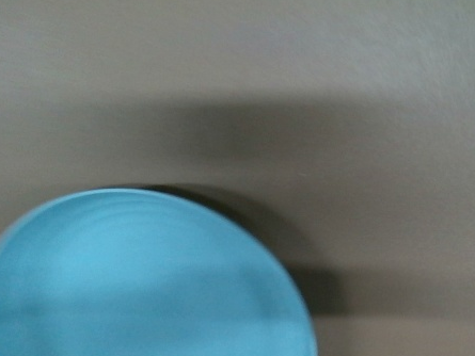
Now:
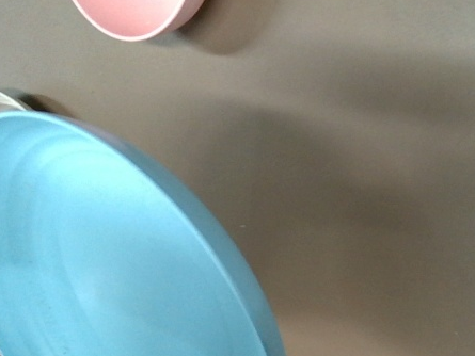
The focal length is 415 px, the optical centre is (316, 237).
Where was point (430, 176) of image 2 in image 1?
[208, 150]
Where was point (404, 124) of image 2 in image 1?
[148, 85]
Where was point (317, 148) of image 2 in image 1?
[41, 149]
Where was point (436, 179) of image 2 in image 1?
[216, 153]
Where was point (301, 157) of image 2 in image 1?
[22, 168]
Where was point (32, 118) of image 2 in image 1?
moved
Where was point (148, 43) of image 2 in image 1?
out of view
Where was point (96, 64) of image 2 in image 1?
out of view
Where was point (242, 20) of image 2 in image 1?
out of view
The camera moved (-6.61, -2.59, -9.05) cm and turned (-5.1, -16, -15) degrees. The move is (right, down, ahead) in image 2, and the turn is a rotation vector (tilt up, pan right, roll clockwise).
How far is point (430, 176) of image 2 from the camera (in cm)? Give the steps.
In image 1: (208, 150)
Lens distortion: small
With the camera's turn undone = (208, 150) rotated by (5.1, 16, 15) degrees = (355, 103)
Disparity in x = 355 - 430 = -75 px
Pixels from centre = 355 - 316 = 39 px
Depth = (focal length * move right - pixels from centre * move ahead) / disparity = (415 * (-6.61) - 39 * (-9.05)) / (-75) = (-2743.15 - (-352.95)) / (-75) = -2390.2 / (-75) = 31.9 cm
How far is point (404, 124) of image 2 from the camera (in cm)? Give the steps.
In image 1: (148, 85)
Lens distortion: small
With the camera's turn undone = (148, 85) rotated by (5.1, 16, 15) degrees = (315, 29)
Disparity in y = 29 - 124 = -95 px
Pixels from centre = 29 - 237 = -208 px
Depth = (focal length * move down - pixels from centre * move ahead) / disparity = (415 * (-2.59) - (-208) * (-9.05)) / (-95) = (-1074.85 - 1882.4) / (-95) = -2957.25 / (-95) = 31.1 cm
